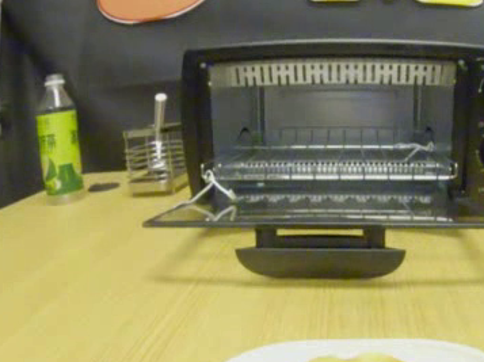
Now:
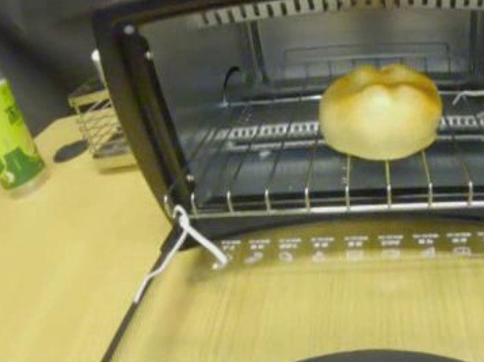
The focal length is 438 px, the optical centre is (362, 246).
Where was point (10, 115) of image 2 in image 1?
[71, 137]
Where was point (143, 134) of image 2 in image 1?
[192, 135]
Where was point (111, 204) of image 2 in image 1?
[141, 207]
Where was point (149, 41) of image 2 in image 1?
[210, 79]
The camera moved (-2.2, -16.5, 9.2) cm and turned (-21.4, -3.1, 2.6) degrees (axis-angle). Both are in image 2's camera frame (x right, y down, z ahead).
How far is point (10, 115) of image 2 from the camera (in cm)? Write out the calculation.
Same point in image 1: (71, 137)
Lens distortion: too large to triangulate
Depth by eye ≈ 30.5 cm
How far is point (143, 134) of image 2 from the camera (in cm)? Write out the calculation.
Same point in image 1: (192, 135)
Lens distortion: too large to triangulate
Depth by eye ≈ 21.5 cm
